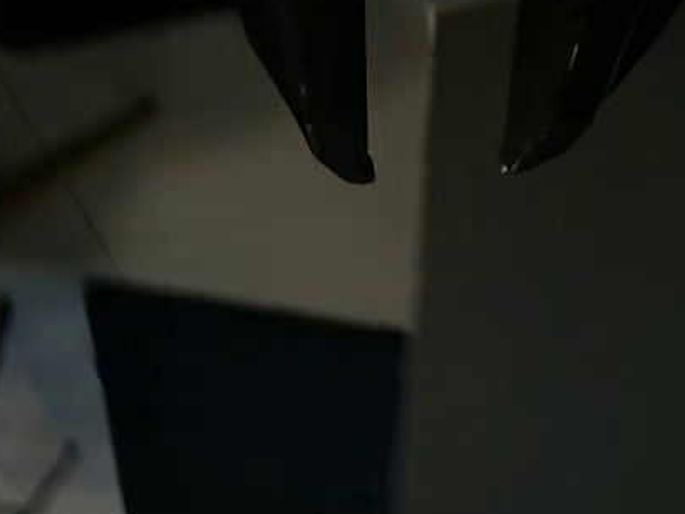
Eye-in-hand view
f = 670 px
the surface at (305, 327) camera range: 102.8 centimetres
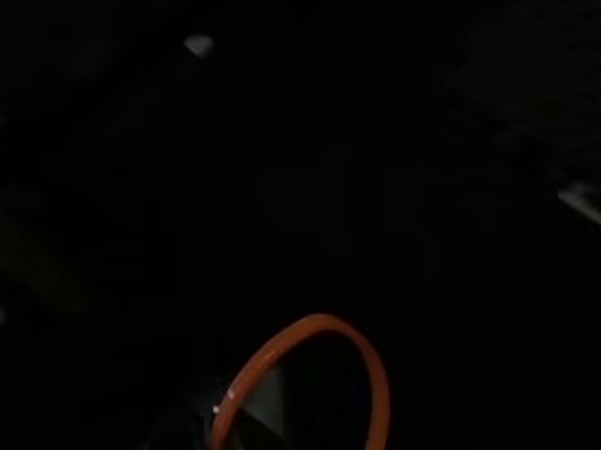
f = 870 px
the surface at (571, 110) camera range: 91.2 centimetres
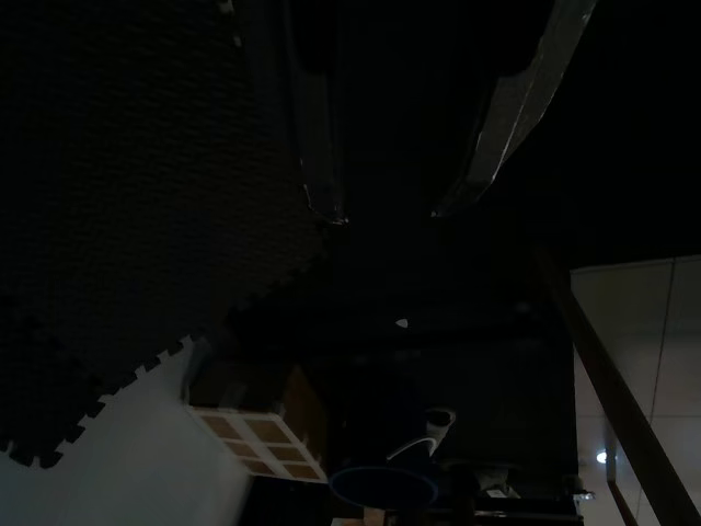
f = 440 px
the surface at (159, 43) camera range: 65.9 centimetres
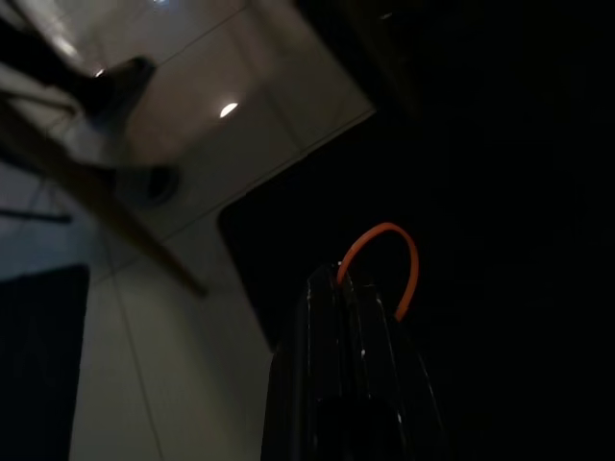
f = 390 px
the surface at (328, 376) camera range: 6.7 centimetres
